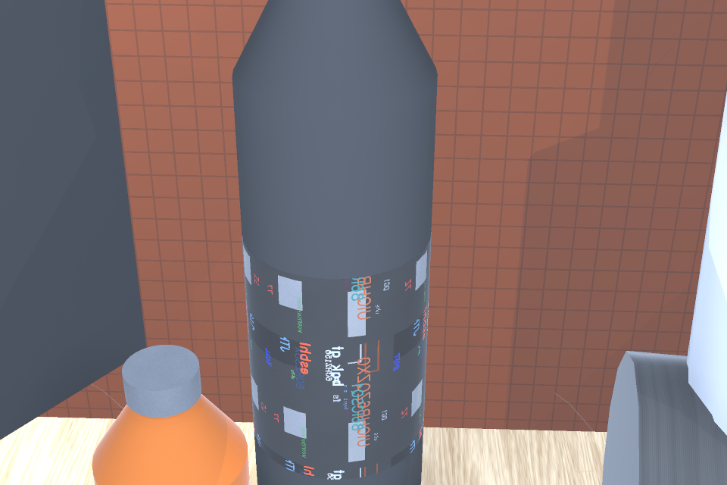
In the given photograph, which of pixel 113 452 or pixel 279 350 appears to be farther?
pixel 279 350

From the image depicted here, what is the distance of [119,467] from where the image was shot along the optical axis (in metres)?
0.429

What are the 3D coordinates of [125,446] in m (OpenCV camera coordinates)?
(-0.094, 0.080, 0.429)

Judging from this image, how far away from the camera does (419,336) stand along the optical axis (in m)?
0.514

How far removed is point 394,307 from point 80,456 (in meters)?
0.223

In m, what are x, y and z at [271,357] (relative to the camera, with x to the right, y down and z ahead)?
(-0.043, 0.053, 0.505)

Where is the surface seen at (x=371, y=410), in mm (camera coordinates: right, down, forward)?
(4, 79, 510)

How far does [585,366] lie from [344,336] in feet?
0.855

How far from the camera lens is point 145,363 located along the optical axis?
1.410 feet

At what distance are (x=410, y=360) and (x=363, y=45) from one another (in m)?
0.158

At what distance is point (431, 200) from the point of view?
0.488 m

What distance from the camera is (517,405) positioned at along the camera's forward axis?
71.2cm

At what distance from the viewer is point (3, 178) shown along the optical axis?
0.412m

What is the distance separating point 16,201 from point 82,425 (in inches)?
9.32

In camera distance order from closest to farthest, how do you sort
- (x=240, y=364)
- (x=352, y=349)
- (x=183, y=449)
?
(x=183, y=449) < (x=352, y=349) < (x=240, y=364)

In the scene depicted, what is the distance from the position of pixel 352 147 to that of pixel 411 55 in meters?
0.046

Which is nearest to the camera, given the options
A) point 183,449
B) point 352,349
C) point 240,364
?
point 183,449

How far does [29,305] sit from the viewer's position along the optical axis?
0.443 meters

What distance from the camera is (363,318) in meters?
0.482

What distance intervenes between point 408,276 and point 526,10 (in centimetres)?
17.9

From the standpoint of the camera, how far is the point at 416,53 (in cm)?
44.9

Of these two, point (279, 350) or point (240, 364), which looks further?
point (240, 364)
